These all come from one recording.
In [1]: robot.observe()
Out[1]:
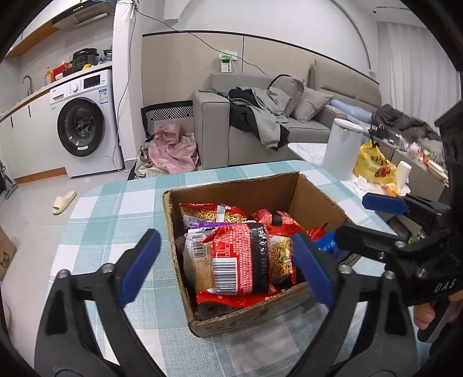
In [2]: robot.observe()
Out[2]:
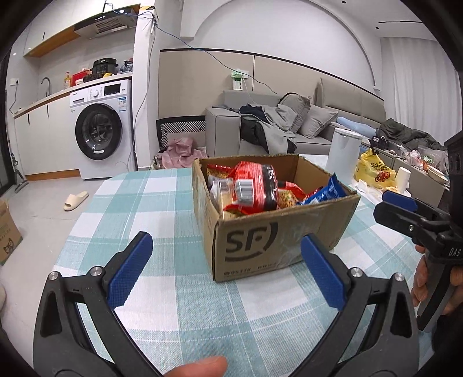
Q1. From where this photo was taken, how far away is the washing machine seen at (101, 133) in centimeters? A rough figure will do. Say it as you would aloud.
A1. one hundred fifty centimetres

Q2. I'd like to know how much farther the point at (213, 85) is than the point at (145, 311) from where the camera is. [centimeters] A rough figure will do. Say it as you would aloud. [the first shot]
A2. one hundred seventy-five centimetres

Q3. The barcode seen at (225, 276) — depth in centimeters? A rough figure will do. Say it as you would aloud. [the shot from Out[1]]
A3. thirteen centimetres

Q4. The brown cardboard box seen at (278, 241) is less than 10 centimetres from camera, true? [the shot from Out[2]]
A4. no

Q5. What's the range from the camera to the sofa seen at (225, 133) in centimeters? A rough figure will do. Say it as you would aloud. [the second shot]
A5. one hundred forty-one centimetres

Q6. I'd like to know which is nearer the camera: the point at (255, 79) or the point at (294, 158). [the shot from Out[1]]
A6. the point at (294, 158)

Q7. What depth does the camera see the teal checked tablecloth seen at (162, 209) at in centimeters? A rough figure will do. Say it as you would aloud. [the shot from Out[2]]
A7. forty centimetres

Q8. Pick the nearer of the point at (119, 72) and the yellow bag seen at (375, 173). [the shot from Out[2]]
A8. the yellow bag seen at (375, 173)

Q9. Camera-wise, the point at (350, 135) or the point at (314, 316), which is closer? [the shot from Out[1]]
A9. the point at (314, 316)

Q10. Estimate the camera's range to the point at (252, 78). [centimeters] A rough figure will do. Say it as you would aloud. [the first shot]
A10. two hundred one centimetres

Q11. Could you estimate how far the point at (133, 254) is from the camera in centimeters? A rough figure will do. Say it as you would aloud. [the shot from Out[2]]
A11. eight centimetres

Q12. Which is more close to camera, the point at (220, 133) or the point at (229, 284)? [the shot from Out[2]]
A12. the point at (229, 284)

